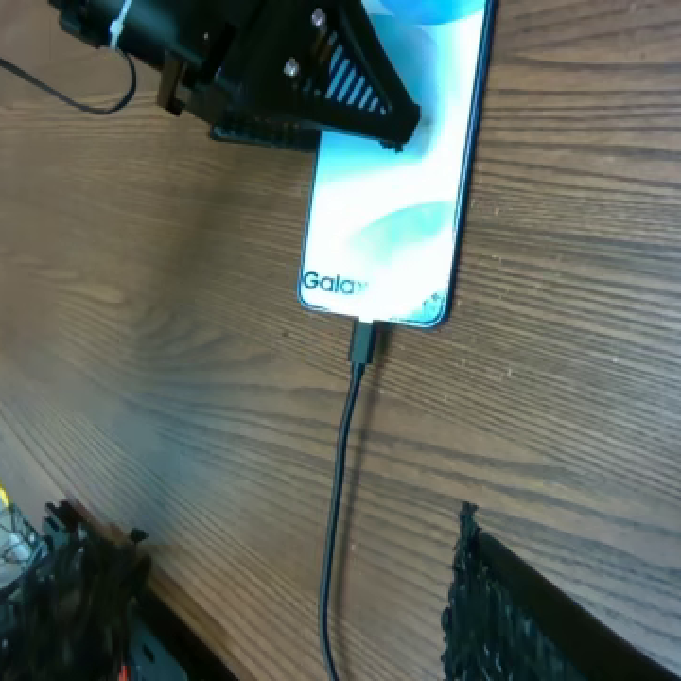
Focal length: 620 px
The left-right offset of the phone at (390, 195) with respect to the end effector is 4.5 cm to the right.
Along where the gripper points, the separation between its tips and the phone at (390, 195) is 22.8 cm.
